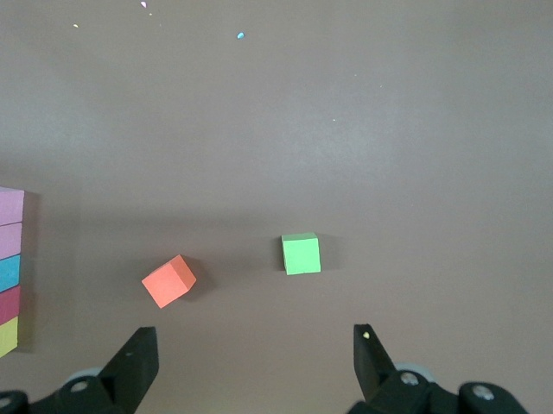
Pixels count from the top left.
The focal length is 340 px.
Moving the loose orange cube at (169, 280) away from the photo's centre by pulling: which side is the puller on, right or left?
Left.
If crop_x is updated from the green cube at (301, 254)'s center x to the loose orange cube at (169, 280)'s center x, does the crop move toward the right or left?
Left.
